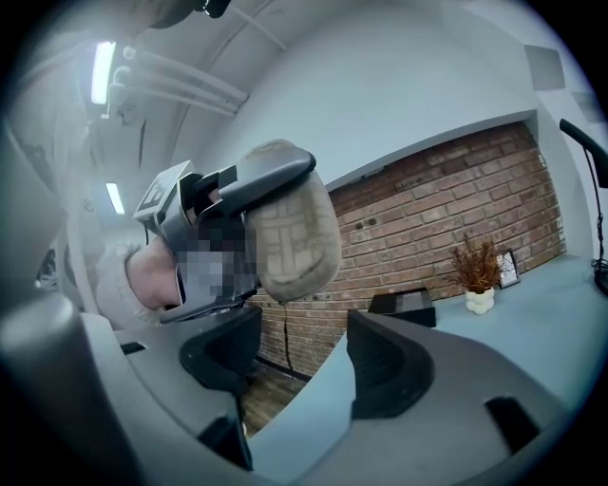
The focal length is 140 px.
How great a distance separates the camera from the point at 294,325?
41.13 inches

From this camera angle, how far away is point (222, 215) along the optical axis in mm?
123

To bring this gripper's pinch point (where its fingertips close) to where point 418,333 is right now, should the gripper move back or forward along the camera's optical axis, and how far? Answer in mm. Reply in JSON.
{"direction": "back", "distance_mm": 70}

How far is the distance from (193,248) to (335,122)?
2.723 feet

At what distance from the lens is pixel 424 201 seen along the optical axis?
1.719ft

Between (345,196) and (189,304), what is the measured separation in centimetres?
78.6

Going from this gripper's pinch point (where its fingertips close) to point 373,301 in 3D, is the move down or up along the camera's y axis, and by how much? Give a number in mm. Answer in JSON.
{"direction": "down", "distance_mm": 230}

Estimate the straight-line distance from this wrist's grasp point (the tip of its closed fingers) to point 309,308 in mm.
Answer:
937

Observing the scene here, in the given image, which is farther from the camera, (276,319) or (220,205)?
(276,319)

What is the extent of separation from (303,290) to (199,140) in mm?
2500

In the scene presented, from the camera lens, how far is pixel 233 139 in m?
1.21

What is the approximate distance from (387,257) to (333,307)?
43.7 centimetres

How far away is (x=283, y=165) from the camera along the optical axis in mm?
113

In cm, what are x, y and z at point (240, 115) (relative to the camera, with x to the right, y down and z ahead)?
(-65.3, -130.9, 113.4)

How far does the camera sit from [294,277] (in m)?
0.12

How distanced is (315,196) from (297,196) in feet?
0.05

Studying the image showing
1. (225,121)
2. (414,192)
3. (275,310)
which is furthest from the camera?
(225,121)

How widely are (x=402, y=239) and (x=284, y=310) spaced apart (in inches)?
38.94

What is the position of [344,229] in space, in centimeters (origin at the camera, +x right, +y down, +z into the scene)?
(22.3, -6.5, 76.7)

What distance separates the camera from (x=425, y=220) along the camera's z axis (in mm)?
528

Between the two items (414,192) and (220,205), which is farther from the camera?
(414,192)

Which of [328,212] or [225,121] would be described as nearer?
[328,212]

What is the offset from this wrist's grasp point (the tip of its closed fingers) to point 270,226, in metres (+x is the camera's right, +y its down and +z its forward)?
(-0.023, -0.066, 0.020)

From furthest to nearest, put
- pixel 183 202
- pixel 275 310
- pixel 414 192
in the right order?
pixel 275 310, pixel 414 192, pixel 183 202

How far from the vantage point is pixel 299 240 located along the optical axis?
4.85 inches

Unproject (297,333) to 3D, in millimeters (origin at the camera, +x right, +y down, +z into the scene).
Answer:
(-47, 740, 1028)

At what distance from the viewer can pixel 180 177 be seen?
11.3 cm
